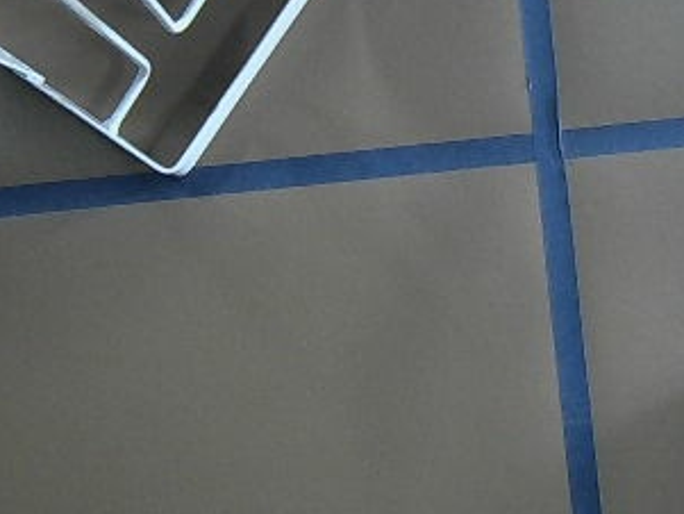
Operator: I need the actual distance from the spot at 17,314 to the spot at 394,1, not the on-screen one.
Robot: 0.160 meters
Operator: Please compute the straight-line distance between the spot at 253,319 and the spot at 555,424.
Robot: 0.105 meters
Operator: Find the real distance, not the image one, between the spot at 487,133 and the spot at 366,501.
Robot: 0.128 meters
